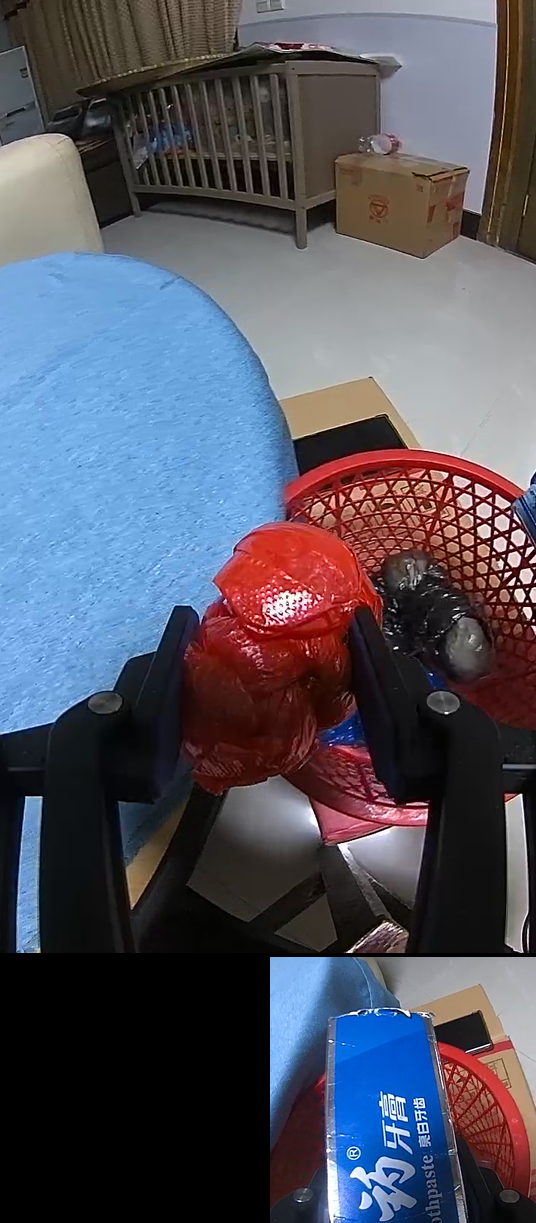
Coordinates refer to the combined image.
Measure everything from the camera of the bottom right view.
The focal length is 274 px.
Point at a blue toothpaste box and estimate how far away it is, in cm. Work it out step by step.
Pixel: (389, 1122)
Edge pixels: (325, 1146), (454, 1133)
Span in pixels = sqrt((454 - 325)^2 + (1146 - 1133)^2) = 130 px
Physical span ≈ 4.1 cm
Distance = focal length * physical span / span in pixels = 274 * 4.1 / 130 = 8.6 cm
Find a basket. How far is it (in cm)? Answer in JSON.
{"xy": [500, 1113], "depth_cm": 18.6}
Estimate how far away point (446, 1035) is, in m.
0.417
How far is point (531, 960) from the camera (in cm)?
107.2
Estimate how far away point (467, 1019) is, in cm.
41.8
